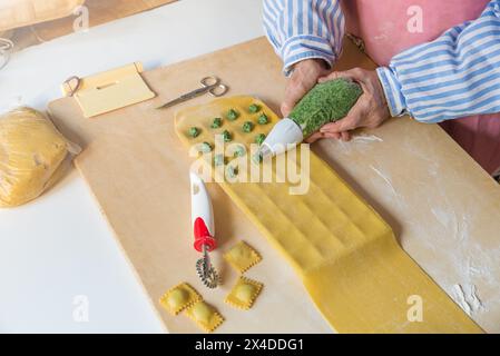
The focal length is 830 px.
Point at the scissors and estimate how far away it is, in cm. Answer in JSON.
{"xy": [205, 88], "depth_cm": 152.3}
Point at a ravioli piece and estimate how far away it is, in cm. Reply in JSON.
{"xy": [179, 298], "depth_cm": 121.5}
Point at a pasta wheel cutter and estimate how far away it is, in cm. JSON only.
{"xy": [203, 230], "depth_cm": 126.2}
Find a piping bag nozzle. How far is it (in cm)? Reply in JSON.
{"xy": [282, 138], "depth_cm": 137.2}
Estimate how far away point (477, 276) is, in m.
1.25
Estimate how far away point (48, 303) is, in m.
1.25
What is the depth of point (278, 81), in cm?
155.1
